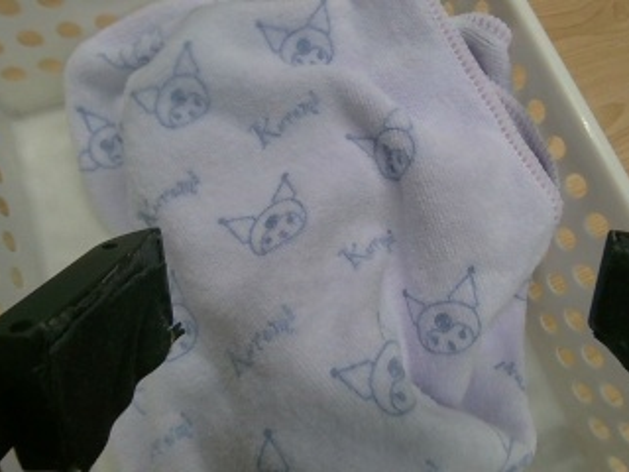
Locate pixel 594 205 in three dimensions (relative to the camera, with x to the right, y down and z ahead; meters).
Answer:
(0.094, -0.010, 0.138)

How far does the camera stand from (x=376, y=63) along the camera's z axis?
15.1cm

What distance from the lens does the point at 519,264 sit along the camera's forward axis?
0.133 metres

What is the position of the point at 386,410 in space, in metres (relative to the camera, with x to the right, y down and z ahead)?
(0.020, 0.047, 0.115)

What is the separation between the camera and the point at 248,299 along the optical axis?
0.413ft

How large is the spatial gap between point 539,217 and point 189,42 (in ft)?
0.433

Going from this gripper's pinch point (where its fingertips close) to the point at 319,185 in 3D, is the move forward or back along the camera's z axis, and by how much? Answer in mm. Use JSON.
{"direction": "forward", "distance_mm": 25}

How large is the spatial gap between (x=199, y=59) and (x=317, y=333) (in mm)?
100

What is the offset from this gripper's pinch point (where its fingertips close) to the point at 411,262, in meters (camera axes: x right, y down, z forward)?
(0.016, 0.001, 0.025)

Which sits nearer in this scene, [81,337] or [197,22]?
[81,337]

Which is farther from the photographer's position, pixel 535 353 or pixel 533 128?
pixel 535 353

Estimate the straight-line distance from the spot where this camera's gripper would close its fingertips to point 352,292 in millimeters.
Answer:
16

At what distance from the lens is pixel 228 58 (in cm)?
14.8

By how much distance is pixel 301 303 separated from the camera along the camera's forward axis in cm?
12.2

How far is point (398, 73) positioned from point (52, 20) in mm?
137

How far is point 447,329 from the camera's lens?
0.133m

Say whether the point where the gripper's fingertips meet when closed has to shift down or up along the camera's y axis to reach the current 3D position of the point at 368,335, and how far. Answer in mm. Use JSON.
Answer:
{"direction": "down", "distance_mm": 21}

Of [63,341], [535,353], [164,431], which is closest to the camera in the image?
[63,341]

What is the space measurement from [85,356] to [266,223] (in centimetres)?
7.7

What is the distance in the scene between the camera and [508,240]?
0.132 metres

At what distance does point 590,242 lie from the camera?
14.3 cm

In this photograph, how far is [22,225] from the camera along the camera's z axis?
183mm

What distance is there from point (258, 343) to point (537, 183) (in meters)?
0.103

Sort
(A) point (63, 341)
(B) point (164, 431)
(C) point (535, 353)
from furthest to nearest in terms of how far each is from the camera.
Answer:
(C) point (535, 353)
(B) point (164, 431)
(A) point (63, 341)

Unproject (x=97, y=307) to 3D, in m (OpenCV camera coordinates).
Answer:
(-0.033, 0.011, 0.067)

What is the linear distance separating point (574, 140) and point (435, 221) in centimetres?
5.6

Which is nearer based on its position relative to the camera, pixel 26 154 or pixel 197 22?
pixel 197 22
